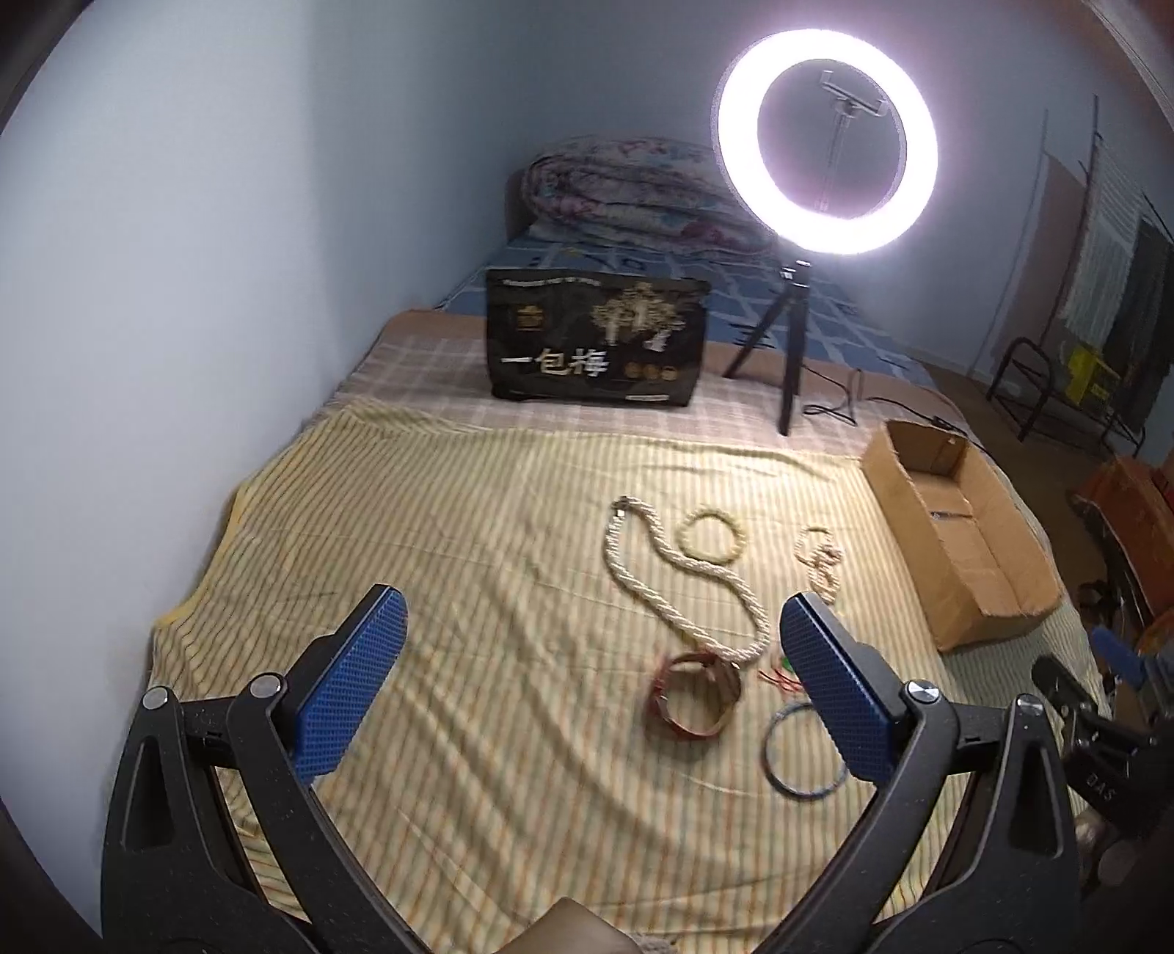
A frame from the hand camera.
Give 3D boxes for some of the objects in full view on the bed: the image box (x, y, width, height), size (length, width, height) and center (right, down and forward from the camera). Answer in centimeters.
1. brown leather watch: [649, 652, 94, 88], [5.6, 5.3, 2.2], [6.7, 13.5, 25.4] cm

